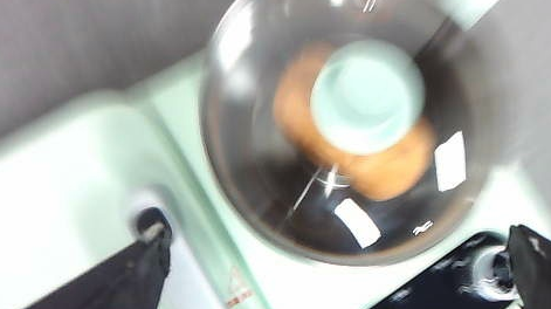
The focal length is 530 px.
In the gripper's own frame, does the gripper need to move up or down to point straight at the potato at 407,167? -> down
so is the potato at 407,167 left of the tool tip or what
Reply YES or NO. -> NO
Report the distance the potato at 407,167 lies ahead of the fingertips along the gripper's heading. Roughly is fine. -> 0.15 meters
